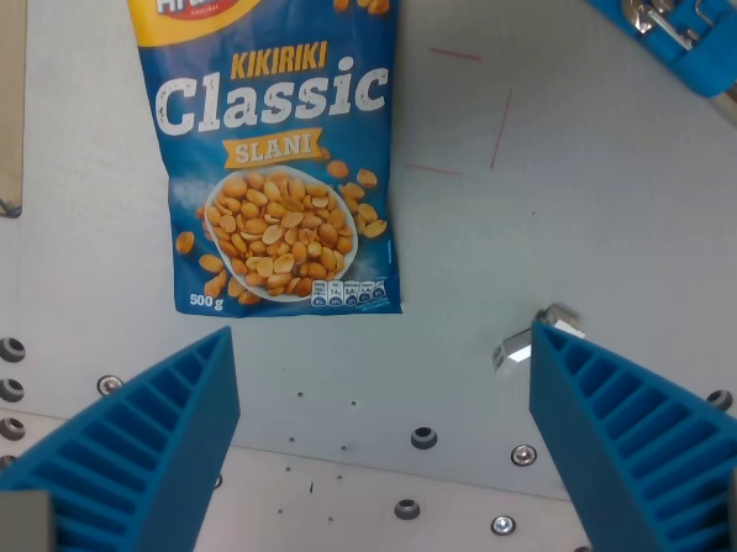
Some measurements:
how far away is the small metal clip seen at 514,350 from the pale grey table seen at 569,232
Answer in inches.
~3.2 in
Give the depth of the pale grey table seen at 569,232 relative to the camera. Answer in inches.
~18.1 in
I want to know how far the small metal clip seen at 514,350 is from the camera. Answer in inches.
~18.6 in
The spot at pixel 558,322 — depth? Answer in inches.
~18.1 in
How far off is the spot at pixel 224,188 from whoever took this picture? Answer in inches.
~16.3 in
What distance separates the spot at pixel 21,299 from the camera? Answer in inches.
~18.6 in
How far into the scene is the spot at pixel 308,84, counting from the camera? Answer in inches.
~15.2 in
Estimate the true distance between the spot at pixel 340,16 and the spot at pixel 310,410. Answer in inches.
~10.2 in
